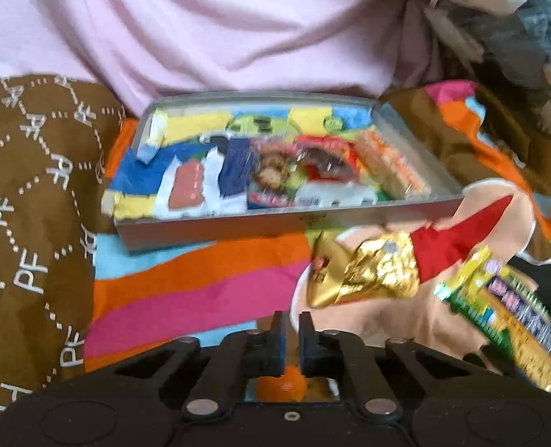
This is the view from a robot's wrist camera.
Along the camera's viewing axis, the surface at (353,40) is 48.2 cm out.
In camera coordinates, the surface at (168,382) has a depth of 6.9 cm.
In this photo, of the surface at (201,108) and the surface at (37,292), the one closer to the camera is the surface at (37,292).
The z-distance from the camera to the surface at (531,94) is 32.3 cm.
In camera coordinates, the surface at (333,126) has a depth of 43.7 cm.
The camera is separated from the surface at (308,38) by 44.3 cm.
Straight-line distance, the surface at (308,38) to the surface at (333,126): 17.0 cm.
